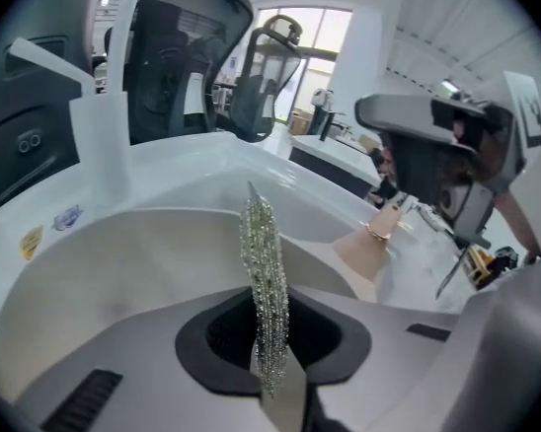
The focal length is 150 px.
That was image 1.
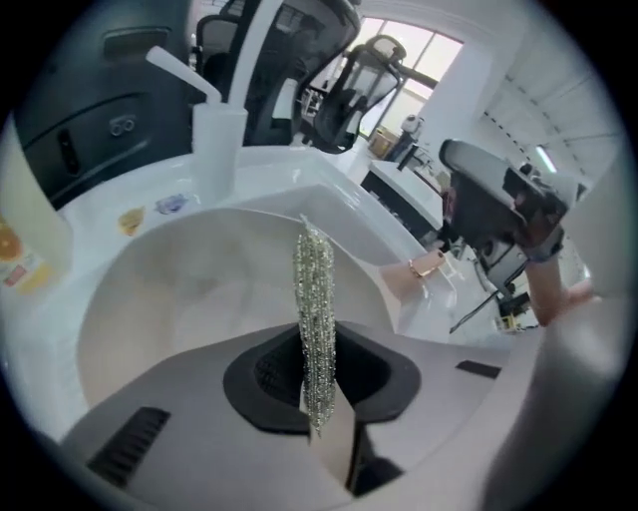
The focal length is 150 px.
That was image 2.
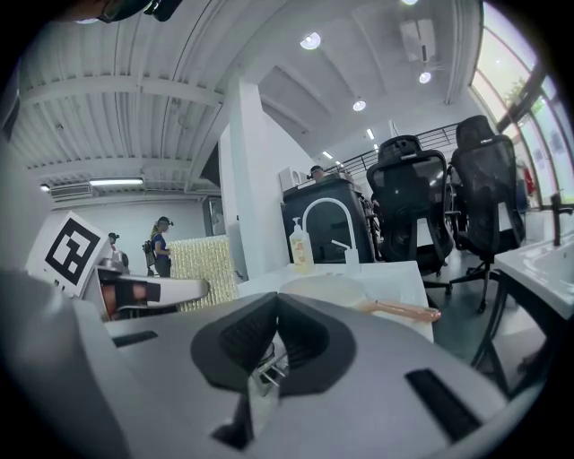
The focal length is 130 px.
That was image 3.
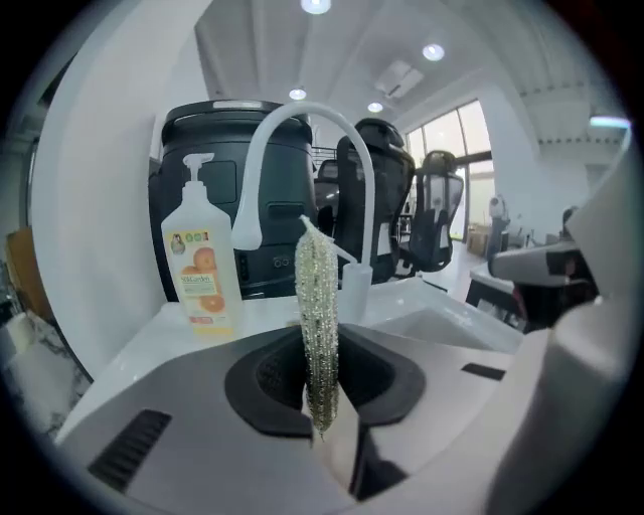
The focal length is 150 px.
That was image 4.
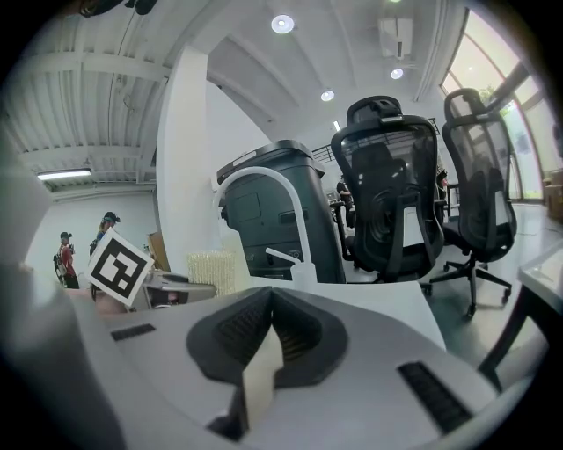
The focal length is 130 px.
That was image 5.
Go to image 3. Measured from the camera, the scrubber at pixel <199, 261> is 0.171 m away.
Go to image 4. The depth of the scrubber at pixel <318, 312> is 0.077 m.
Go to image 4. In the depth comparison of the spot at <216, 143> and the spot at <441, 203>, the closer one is the spot at <216, 143>.
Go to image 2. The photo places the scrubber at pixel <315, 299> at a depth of 0.077 m.
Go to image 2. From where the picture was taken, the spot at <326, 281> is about 0.078 m away.
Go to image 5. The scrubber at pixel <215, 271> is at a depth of 0.221 m.
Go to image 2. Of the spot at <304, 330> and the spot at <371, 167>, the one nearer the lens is the spot at <304, 330>.
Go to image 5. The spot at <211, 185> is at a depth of 0.642 m.
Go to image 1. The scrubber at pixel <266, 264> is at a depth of 0.080 m.
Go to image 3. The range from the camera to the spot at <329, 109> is 3.929 m.
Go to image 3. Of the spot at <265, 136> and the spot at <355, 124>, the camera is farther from the spot at <355, 124>.
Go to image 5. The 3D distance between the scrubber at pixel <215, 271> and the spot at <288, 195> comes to 0.420 m.
